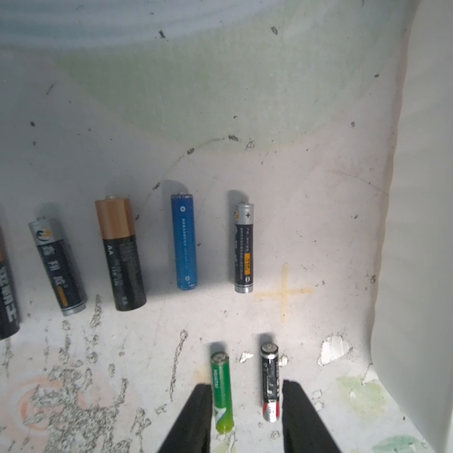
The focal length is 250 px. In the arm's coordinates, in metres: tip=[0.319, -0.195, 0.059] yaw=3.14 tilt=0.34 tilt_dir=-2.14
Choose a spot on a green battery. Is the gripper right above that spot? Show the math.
Green battery: at (221, 359)
Spot straight below the gripper: (233, 318)
Error right in the picture ≈ -0.008 m
Error up in the picture ≈ -0.019 m
Picture right, in the arm's axes = (cos(yaw), sin(yaw)) = (cos(3.14), sin(3.14)) = (-1.000, 0.002)
Picture up, in the arm's axes = (-sin(yaw), cos(yaw)) = (-0.002, -1.000)
Move = error right × picture right + error up × picture up = -0.008 × (-1.000, 0.002) + (-0.019) × (-0.002, -1.000) = (0.008, 0.019) m
Goal = tip + move = (0.319, -0.195) + (0.008, 0.019) = (0.327, -0.176) m
Distance to move = √(0.008² + 0.019²) = 0.021 m
Lined up (within 0.02 m)? 0.021 ≥ 0.02, so no
